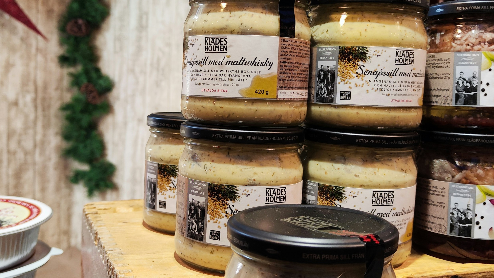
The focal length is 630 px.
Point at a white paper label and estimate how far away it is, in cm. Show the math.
Position in the image: (246, 67)
Edges: (184, 65), (307, 68)
Size in the image = sqrt((307 - 184)**2 + (68 - 65)**2) = 123 px
Actual size ~ 7.9 cm
Distance = focal length * actual size / size in the image = 630 * 7.9 / 123 = 40.5 cm
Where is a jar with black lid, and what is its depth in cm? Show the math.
Position in the image: (230, 183)
Edges: (175, 247), (286, 127)
Size in the image = sqrt((286 - 175)**2 + (247 - 127)**2) = 163 px
Actual size ~ 10.6 cm
Distance = focal length * actual size / size in the image = 630 * 10.6 / 163 = 41.0 cm
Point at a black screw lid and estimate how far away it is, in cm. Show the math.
Position in the image: (310, 232)
Edges: (228, 229), (397, 237)
Size in the image = sqrt((397 - 228)**2 + (237 - 229)**2) = 169 px
Actual size ~ 8.2 cm
Distance = focal length * actual size / size in the image = 630 * 8.2 / 169 = 30.6 cm
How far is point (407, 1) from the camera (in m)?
0.42
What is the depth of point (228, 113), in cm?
41.1
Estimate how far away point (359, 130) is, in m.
0.43
